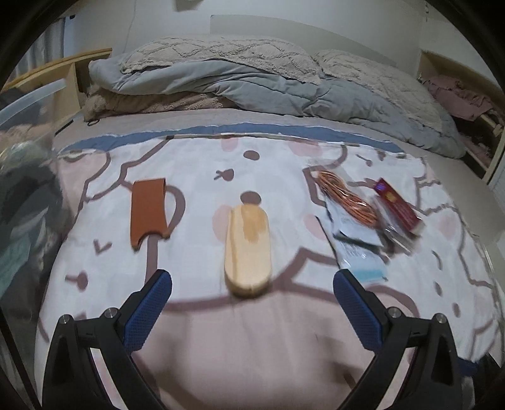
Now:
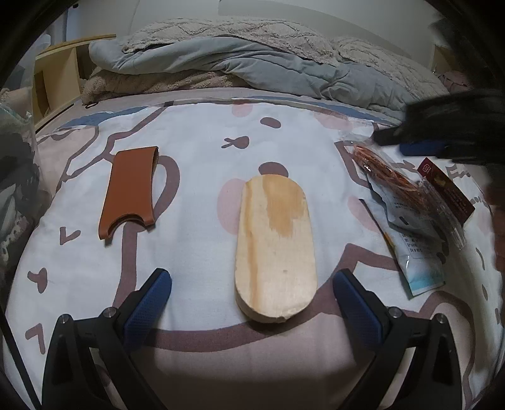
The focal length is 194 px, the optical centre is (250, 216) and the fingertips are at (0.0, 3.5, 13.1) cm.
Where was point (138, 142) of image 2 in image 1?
[147, 170]
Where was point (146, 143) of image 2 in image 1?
[155, 173]
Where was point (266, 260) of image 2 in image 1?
[242, 256]
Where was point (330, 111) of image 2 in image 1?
[302, 139]
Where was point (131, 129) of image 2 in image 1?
[140, 158]
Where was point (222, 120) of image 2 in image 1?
[213, 154]
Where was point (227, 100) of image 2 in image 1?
[217, 135]
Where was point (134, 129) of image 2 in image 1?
[142, 158]
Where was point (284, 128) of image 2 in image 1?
[262, 160]
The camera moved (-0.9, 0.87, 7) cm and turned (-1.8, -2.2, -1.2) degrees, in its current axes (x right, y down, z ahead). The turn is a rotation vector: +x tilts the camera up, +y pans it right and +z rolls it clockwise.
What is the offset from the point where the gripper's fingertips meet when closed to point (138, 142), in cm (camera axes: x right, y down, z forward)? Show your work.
Same point in image 1: (147, 170)
Lens distortion: too large to triangulate
Depth by eye ≈ 18.7 cm
Right of the camera ≈ -13.1 cm
Down from the camera ≈ -8.6 cm
From the fingertips = (right, down, depth) - fingertips = (-13.1, -8.6, 18.7) - (0.0, 3.5, 13.1) = (-13.1, -12.1, 5.6) cm
Would the fingertips close on that exact spot? no
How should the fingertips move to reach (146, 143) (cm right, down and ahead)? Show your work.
Same point in image 1: (155, 173)
Lens distortion: too large to triangulate
Depth by eye ≈ 18.4 cm
Right of the camera ≈ -11.6 cm
Down from the camera ≈ -8.1 cm
From the fingertips = (right, down, depth) - fingertips = (-11.6, -8.1, 18.4) - (0.0, 3.5, 13.1) = (-11.6, -11.6, 5.3) cm
Would the fingertips close on that exact spot? no
